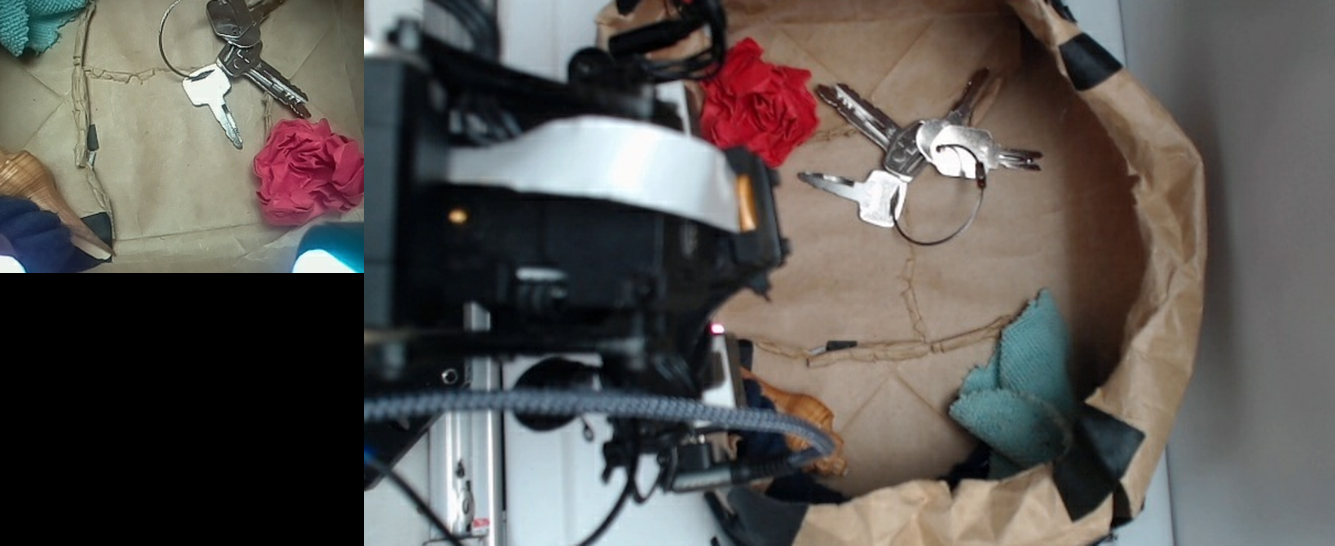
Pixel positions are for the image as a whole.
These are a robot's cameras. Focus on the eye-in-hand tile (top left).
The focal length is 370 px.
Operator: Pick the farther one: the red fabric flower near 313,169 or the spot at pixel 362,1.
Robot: spot at pixel 362,1
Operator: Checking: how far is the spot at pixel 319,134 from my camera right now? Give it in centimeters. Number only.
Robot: 18.0
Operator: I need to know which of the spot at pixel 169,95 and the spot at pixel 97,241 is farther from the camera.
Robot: spot at pixel 169,95
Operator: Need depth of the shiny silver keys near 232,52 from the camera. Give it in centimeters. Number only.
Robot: 21.2
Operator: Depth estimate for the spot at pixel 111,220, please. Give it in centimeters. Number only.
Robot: 18.9
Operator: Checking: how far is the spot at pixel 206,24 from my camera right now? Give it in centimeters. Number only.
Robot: 21.5
